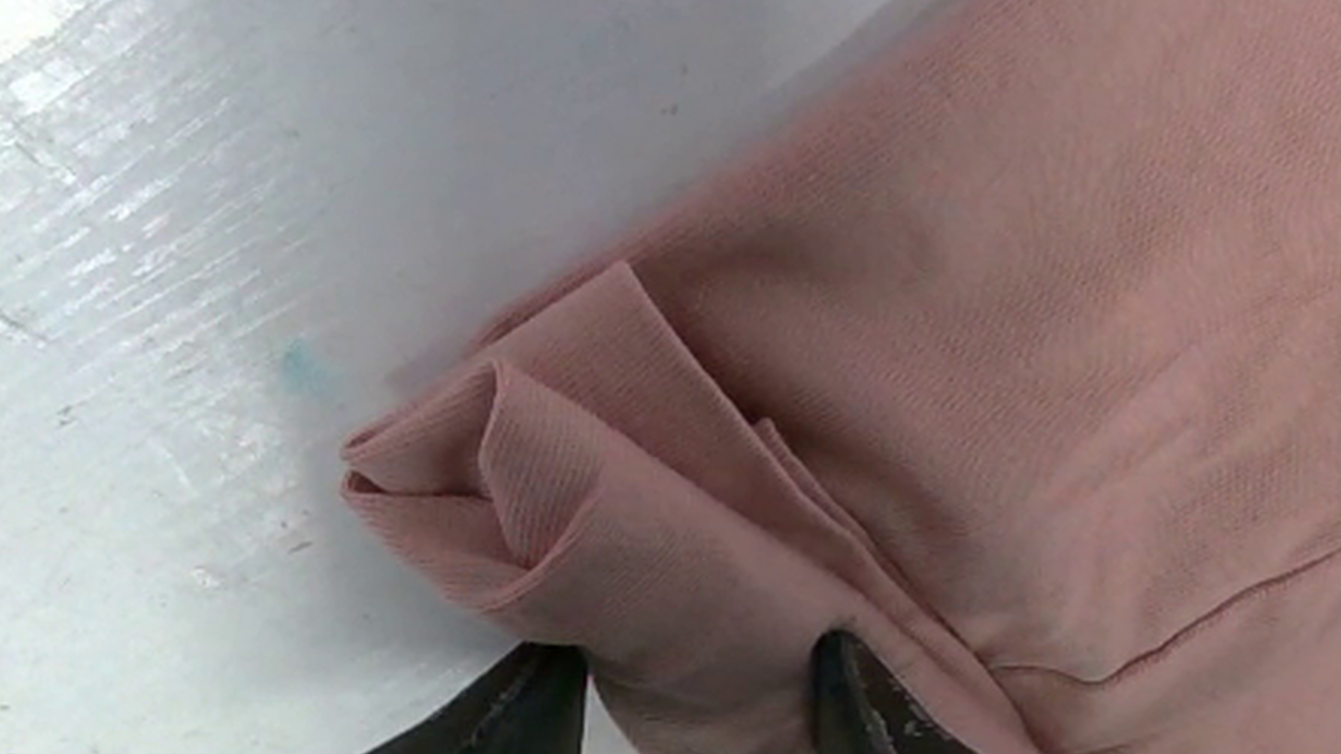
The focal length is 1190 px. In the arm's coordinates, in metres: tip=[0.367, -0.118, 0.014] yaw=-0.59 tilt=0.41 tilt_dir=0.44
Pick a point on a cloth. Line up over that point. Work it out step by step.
Cloth: at (1203, 355)
Going straight down, the gripper lands at: (696, 654)
Error right in the picture ≈ 0.064 m
Error up in the picture ≈ 0.033 m
Picture right, in the arm's axes = (cos(yaw), sin(yaw)) = (cos(-0.59), sin(-0.59)) = (0.831, -0.556)
Picture up, in the arm's axes = (-sin(yaw), cos(yaw)) = (0.556, 0.831)
Move = error right · picture right + error up · picture up = 0.064 · (0.831, -0.556) + 0.033 · (0.556, 0.831) = (0.072, -0.008) m
New position = tip + move = (0.367, -0.118) + (0.072, -0.008) = (0.439, -0.126) m
Distance to move = √(0.072² + (-0.008)²) = 0.072 m
Lined up to begin with (within 0.02 m)? 0.072 ≥ 0.02, so no
